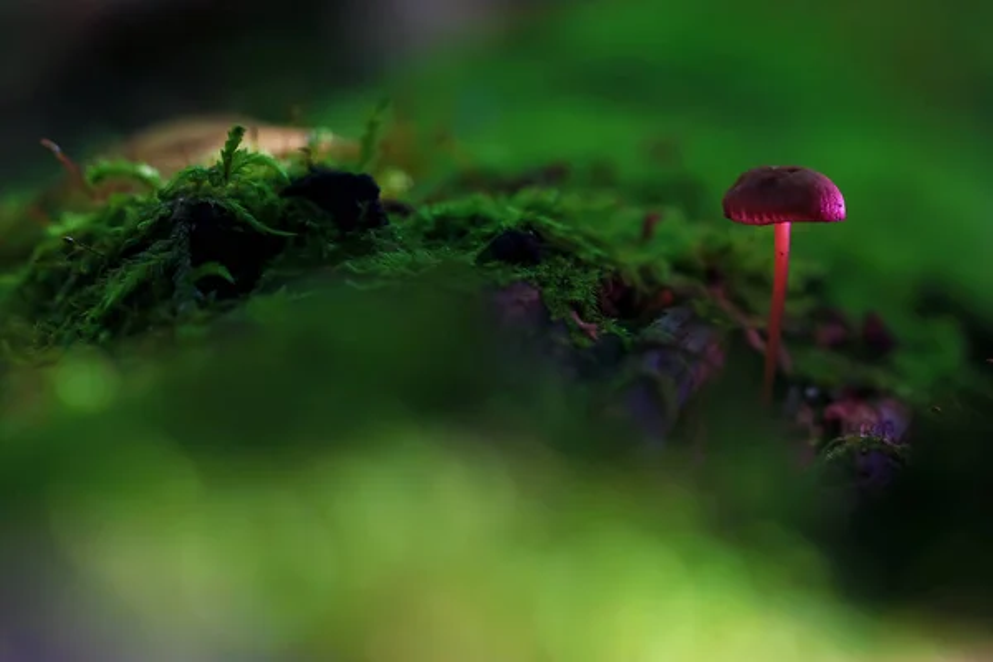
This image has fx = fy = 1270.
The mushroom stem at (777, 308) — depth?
Estimated at 13.6 cm.
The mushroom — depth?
Estimated at 13.1 cm.
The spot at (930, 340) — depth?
Estimated at 17.7 cm.
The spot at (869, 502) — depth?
Estimated at 11.6 cm.
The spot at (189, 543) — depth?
Estimated at 8.7 cm.
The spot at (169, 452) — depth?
Estimated at 8.8 cm.
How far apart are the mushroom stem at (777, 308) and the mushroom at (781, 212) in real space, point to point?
The distance is about 1.1 cm.
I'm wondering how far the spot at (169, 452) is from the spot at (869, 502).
Roughly 6.3 cm.
